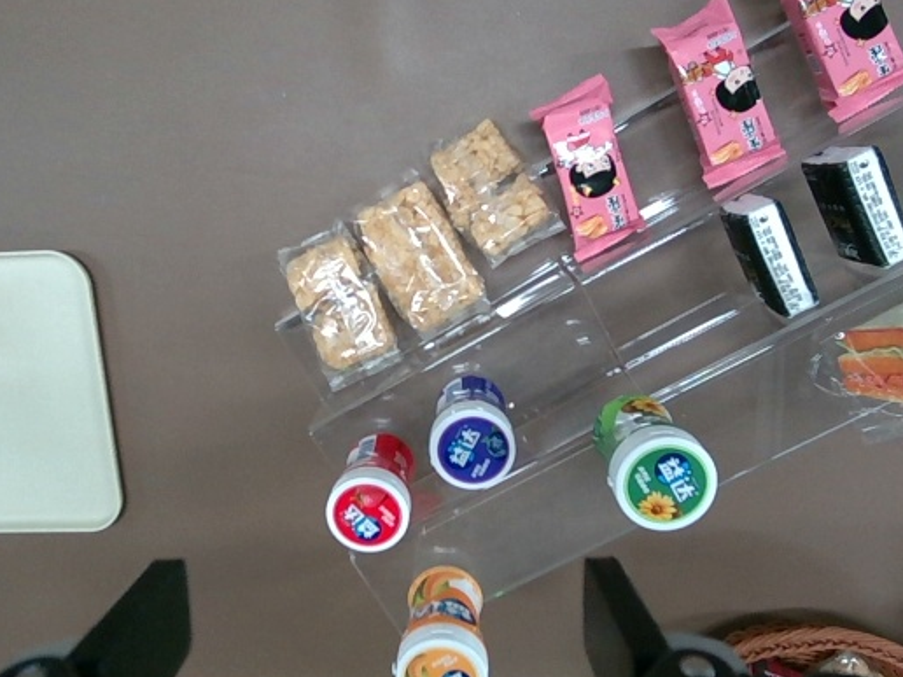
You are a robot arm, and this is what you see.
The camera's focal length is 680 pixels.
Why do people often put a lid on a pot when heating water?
A lid keeps heat in, so the water boils sooner.

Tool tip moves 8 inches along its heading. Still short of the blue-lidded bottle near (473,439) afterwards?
yes

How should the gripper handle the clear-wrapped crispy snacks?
Gently, to avoid crushing them

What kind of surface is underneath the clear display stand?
The stand sits on a plain, grey-brown surface.

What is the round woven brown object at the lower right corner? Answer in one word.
Basket

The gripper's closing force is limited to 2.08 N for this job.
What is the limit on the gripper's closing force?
2.08 N

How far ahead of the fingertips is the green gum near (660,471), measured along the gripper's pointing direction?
7.9 inches

